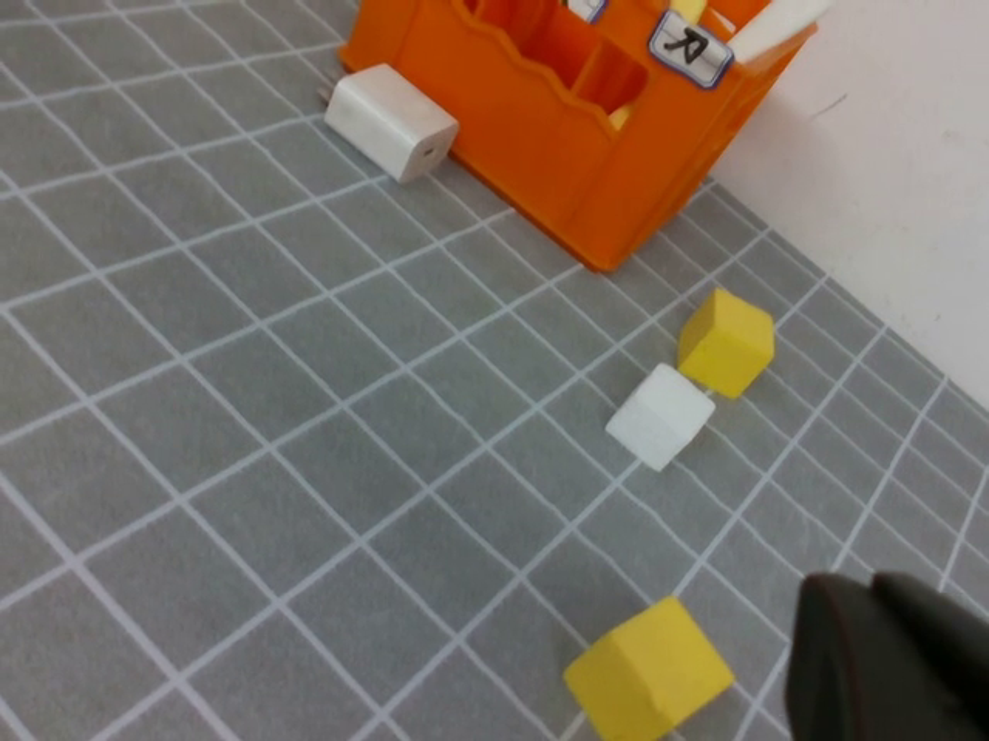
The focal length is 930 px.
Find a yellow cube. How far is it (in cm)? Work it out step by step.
Position in the image: (727, 340)
Opposite edges: (686, 323), (767, 365)
Size in pixels = sqrt((767 - 686)**2 + (365 - 323)**2) = 91 px
Real size ~ 4.8 cm
Depth = focal length * real size / size in pixels = 930 * 4.8 / 91 = 49.1 cm
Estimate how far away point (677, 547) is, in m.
0.394
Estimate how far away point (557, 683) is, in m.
0.325
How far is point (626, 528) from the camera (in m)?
0.388
